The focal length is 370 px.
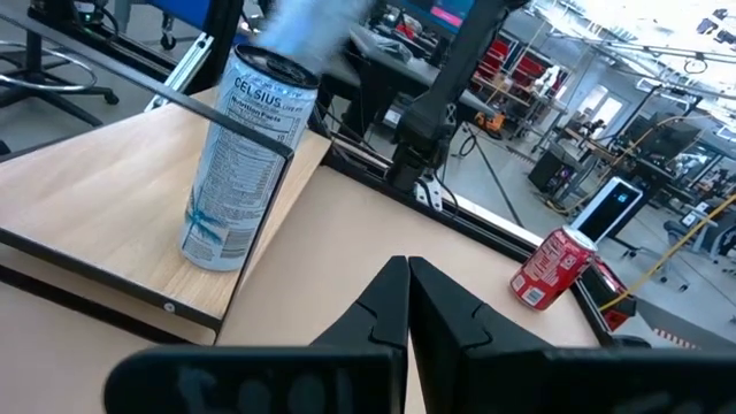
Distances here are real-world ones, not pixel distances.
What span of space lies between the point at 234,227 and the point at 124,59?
553mm

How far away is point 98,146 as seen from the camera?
331 mm

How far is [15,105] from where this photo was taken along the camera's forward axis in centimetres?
161.8

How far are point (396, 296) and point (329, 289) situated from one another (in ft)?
1.056

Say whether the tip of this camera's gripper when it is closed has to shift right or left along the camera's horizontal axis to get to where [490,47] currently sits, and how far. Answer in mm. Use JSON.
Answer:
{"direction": "right", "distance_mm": 168}

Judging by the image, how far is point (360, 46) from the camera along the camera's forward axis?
1.040m

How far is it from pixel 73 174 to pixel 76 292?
9.5 centimetres

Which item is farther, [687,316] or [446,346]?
[687,316]

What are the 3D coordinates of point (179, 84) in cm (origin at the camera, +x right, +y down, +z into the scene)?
(-27.5, -17.9, 53.0)

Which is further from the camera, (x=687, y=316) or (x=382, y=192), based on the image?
(x=687, y=316)

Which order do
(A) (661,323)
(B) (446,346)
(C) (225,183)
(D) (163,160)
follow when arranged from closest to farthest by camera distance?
(B) (446,346) < (C) (225,183) < (D) (163,160) < (A) (661,323)

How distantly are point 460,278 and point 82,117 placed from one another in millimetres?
1945

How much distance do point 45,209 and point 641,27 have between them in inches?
206.81

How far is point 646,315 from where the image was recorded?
134.11 inches

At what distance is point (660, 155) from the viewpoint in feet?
12.811

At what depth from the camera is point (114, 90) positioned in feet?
6.723

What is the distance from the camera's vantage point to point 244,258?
10.80 inches

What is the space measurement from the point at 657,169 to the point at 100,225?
479.1 centimetres

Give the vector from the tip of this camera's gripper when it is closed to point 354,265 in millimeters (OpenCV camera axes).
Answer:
(-32, 47, 334)

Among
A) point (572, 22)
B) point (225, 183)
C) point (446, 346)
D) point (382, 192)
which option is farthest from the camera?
point (572, 22)

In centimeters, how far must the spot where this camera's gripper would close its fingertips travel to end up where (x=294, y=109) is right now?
14.6

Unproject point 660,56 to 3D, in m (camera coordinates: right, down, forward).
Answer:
(3.113, -1.655, 4.002)

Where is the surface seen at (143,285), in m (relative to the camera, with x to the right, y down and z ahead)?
(-0.149, 0.049, 0.241)

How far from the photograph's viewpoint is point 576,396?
0.035 meters

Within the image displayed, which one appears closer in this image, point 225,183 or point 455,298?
point 455,298

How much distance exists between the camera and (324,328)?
342 millimetres

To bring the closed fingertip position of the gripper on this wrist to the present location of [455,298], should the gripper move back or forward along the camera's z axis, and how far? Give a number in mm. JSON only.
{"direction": "back", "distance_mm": 32}
